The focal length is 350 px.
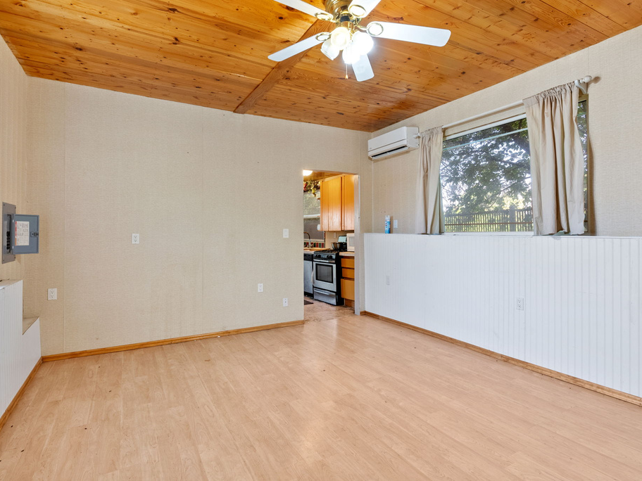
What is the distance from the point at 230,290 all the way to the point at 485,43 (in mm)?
3323

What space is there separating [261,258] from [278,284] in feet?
1.27

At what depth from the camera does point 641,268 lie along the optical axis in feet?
7.54

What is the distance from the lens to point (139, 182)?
3.52 m

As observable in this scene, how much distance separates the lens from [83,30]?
7.84 feet

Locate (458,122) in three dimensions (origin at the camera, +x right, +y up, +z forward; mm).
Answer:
(1404, 1210, 3601)

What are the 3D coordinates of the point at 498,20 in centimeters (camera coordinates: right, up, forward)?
(117, 145, 233)

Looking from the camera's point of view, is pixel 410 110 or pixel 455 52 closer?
pixel 455 52

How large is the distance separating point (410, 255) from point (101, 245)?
3.25 metres

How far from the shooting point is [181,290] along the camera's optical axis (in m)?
3.72

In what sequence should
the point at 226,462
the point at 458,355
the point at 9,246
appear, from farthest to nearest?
the point at 458,355 > the point at 9,246 > the point at 226,462

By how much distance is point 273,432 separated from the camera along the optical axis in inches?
79.5

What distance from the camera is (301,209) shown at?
4425 millimetres

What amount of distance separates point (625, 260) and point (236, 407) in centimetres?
277

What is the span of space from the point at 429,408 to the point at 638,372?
55.1 inches

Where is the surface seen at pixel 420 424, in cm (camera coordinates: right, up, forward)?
(59, -109, 209)

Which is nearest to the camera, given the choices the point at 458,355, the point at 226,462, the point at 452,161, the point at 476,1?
the point at 226,462

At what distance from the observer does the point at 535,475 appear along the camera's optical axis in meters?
1.65

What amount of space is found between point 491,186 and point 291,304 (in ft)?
8.51

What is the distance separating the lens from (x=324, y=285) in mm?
5750

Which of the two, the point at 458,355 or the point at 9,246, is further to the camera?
the point at 458,355

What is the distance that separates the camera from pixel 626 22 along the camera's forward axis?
240cm
